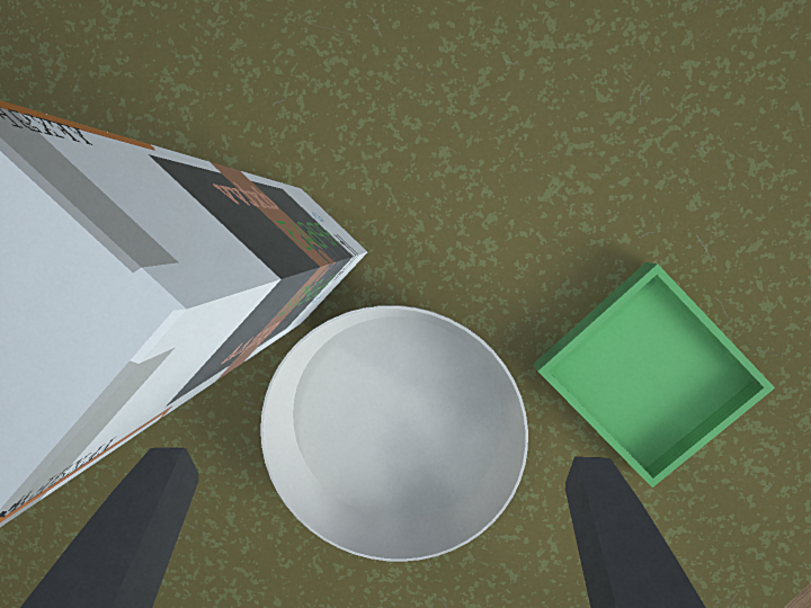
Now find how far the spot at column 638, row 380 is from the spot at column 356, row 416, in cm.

11.5 centimeters

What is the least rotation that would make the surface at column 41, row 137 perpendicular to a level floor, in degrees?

0 deg

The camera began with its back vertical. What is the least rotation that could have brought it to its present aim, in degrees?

81 deg

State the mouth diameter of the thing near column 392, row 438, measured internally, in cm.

10.0 centimeters

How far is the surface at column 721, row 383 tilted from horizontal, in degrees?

0 deg

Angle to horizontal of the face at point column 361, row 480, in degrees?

0 deg

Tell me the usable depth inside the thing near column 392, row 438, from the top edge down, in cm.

1.8 centimeters

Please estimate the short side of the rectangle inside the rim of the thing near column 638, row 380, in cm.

5.4 centimeters

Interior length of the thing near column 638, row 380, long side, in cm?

6.0 centimeters

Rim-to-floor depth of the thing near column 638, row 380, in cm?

0.8 centimeters

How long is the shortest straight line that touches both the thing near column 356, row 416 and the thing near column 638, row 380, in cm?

1.2 centimeters

